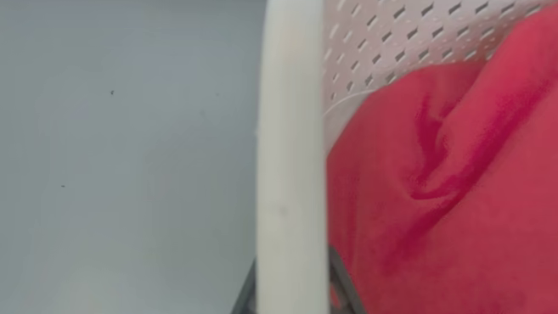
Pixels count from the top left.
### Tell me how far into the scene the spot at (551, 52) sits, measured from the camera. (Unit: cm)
14.1

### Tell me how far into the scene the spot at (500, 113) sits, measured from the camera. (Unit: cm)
14.1

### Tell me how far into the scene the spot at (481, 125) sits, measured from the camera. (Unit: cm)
14.1

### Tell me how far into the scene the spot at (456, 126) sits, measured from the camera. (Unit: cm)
14.2

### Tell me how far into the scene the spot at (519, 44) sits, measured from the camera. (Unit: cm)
14.6

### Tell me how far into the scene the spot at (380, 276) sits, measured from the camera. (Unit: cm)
14.9

